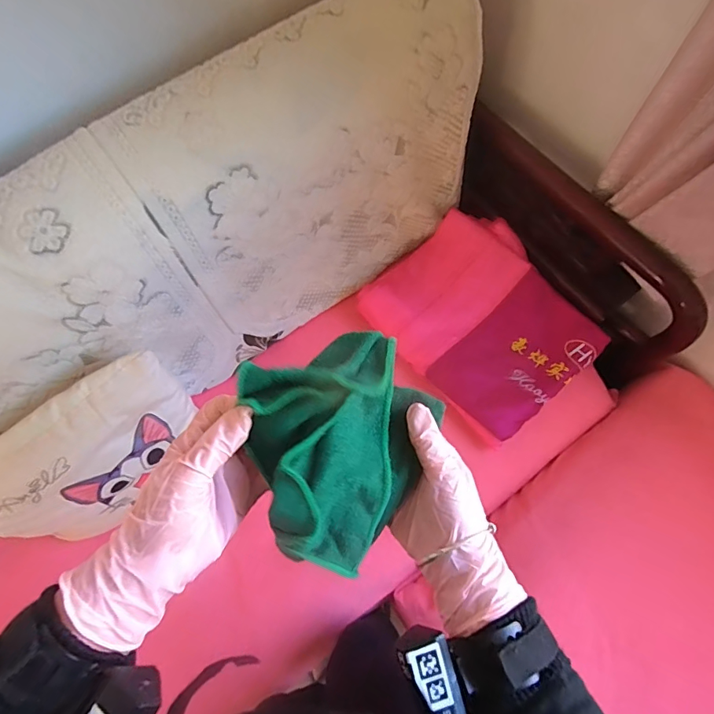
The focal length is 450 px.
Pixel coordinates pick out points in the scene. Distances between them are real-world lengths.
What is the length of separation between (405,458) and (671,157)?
0.601 meters

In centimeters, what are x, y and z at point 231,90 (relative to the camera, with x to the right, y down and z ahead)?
(-16.5, -34.9, 58.6)

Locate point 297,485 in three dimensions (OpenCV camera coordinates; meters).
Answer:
(-0.040, 0.087, 0.303)

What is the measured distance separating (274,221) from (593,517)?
79.3 cm

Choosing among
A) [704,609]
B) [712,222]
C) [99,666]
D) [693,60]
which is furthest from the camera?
[704,609]

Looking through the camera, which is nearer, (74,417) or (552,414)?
(74,417)

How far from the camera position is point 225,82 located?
590 mm

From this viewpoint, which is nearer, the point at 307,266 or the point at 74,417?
the point at 74,417

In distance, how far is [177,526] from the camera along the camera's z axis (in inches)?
11.15

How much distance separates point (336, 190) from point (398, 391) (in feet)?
1.563

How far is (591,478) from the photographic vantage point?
2.913ft

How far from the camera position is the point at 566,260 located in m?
0.898

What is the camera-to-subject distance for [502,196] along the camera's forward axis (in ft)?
3.200

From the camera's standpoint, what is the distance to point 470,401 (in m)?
0.865

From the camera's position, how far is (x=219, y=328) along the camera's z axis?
801mm

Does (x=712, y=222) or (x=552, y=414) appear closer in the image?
(x=712, y=222)

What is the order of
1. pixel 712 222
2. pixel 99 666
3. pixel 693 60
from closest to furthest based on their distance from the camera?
pixel 99 666 < pixel 693 60 < pixel 712 222

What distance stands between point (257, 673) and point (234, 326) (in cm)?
60.9

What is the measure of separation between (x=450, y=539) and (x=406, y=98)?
0.642 metres

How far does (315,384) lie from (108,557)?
17.1 cm

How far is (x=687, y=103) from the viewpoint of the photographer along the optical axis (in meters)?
0.597

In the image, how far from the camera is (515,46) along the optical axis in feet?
2.713

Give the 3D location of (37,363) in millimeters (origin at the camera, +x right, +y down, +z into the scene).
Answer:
(-440, 9, 615)
